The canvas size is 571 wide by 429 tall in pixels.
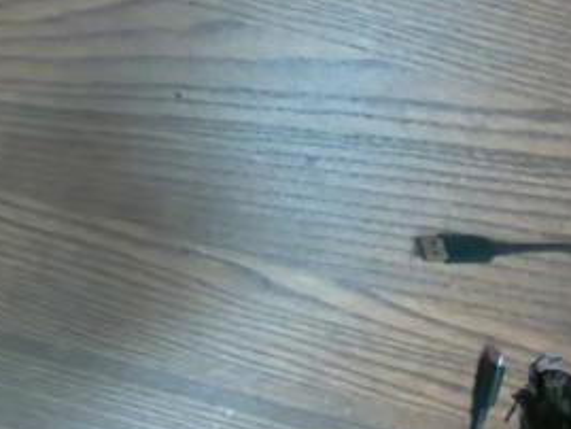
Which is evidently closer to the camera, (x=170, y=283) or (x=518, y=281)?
(x=170, y=283)

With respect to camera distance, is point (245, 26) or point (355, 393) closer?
point (245, 26)

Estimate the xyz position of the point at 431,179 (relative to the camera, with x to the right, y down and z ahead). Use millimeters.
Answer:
(77, -20, 383)

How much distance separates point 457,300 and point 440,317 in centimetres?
1.3

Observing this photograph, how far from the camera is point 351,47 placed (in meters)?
0.368

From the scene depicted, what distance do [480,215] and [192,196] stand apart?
0.512 feet

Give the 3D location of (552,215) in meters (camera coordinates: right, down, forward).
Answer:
(0.142, -0.001, 0.396)

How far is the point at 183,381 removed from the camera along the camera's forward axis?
375 millimetres

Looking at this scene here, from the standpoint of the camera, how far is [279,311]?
0.379m

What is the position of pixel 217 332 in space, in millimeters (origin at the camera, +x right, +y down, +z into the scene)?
(-38, 63, 375)

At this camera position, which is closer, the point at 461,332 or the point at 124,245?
the point at 124,245

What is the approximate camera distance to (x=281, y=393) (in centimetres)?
38.4

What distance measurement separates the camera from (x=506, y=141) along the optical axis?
38.7cm

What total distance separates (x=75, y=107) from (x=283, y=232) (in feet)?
0.422

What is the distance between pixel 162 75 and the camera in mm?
354

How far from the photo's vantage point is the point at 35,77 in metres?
0.344

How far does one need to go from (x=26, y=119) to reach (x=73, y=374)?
0.454ft

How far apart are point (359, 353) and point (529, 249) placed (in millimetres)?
108

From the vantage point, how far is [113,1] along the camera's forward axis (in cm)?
34.5

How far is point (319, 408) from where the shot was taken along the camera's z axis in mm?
389

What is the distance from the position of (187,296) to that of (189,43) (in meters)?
0.134
